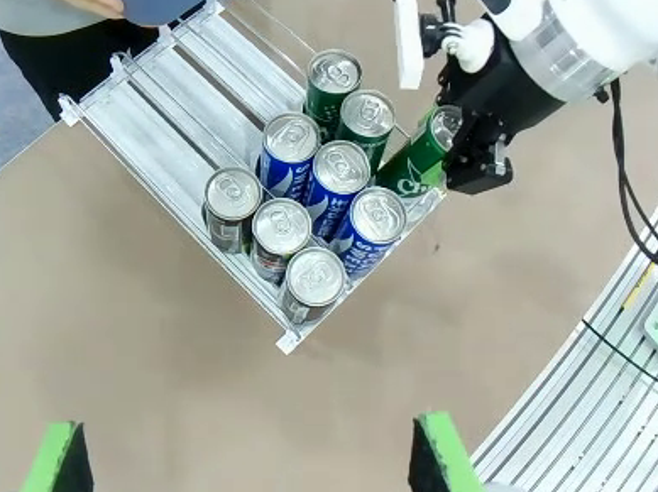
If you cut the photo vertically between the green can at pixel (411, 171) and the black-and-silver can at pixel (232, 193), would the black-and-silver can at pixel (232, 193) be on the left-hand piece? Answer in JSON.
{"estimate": "yes"}
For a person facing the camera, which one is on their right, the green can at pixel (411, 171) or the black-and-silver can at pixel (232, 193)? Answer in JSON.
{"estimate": "the black-and-silver can"}
